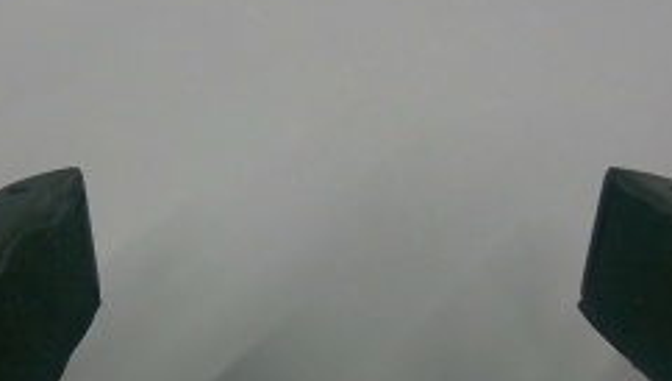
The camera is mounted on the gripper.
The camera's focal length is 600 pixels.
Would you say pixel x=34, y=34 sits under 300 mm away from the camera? Yes.
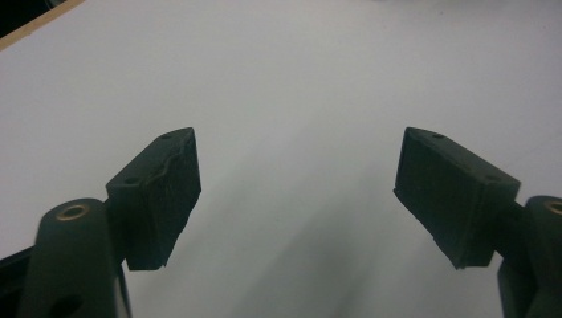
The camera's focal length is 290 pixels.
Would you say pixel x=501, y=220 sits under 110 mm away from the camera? Yes.
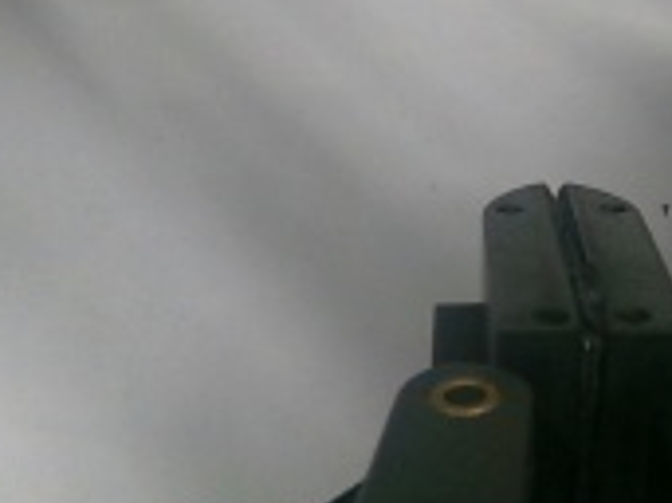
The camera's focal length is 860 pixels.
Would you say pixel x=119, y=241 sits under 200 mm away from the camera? Yes.
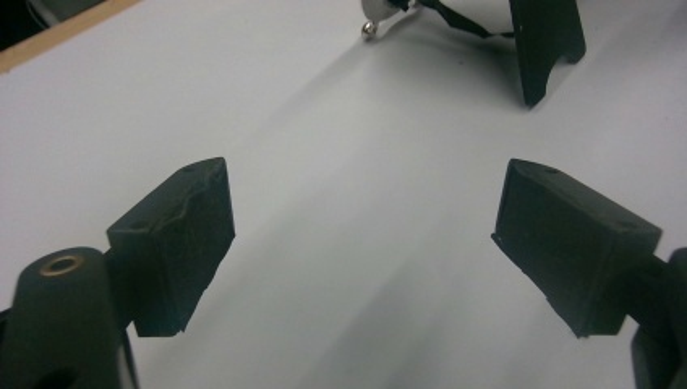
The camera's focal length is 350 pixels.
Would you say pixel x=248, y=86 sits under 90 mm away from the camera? No.
